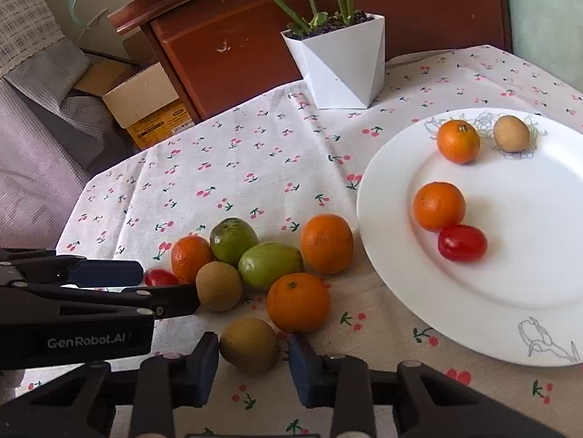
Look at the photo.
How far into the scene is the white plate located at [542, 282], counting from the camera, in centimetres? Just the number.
12.4
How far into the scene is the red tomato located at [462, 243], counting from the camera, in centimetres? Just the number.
14.2
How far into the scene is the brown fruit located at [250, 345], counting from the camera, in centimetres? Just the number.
15.3
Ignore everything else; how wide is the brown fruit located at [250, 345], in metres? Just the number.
0.029
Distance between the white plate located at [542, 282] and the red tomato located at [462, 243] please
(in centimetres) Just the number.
5.0
